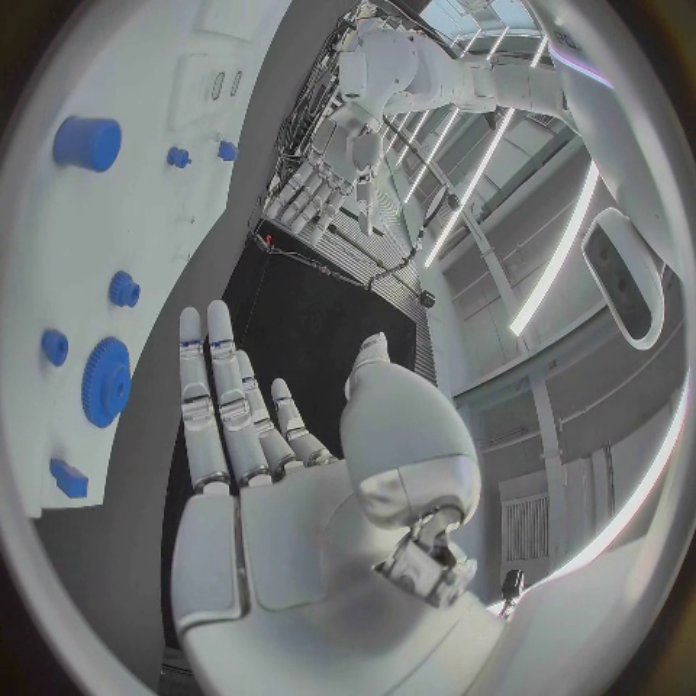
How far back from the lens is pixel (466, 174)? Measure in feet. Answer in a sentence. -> Seen from the camera, pixel (466, 174) lies at a depth of 9.7 feet.
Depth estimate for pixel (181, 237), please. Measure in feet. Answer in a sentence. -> From where the picture was taken, pixel (181, 237) is about 0.6 feet away.
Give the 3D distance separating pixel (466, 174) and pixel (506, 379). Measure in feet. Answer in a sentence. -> Going straight from pixel (466, 174) to pixel (506, 379) covers 11.7 feet.
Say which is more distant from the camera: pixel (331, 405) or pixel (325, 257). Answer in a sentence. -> Between pixel (331, 405) and pixel (325, 257), the more distant from the lens is pixel (325, 257).
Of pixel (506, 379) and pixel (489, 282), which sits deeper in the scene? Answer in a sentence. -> Of pixel (506, 379) and pixel (489, 282), the more distant from the viewpoint is pixel (489, 282).
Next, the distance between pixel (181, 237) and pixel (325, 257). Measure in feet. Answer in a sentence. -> In the real scene, pixel (181, 237) and pixel (325, 257) are separated by 3.3 feet, point to point.
